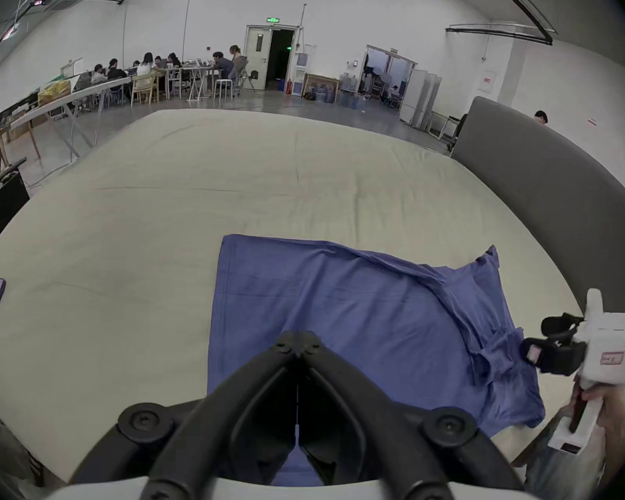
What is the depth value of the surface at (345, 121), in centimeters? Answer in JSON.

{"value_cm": 400.5}

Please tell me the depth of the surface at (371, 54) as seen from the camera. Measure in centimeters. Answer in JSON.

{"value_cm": 516.0}

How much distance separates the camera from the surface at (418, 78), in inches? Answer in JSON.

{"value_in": 189.5}

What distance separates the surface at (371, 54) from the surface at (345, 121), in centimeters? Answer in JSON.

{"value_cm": 406.4}

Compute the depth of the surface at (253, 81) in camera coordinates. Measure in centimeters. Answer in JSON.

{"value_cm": 523.6}

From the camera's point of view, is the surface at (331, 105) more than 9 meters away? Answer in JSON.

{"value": false}

